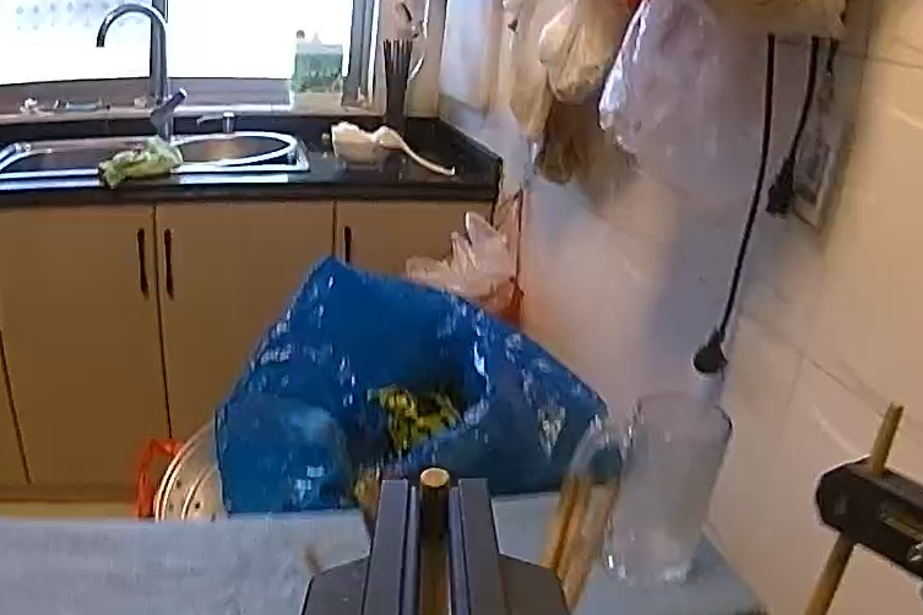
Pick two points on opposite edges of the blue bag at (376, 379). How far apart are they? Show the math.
Actual span ≈ 40.1 cm
Edges: (233, 391), (563, 365)
Apparent span = √((563 - 233)² + (391 - 365)²) = 331 px
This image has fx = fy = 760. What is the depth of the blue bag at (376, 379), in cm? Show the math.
Depth = focal length · actual span / apparent span = 760 · 40.1 / 331 = 92.1 cm
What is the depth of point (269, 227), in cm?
149.2
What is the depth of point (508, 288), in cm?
143.8
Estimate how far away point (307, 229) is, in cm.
151.3
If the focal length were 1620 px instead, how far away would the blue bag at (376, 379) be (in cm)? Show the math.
Depth = focal length · actual span / apparent span = 1620 · 40.1 / 331 = 196.3 cm
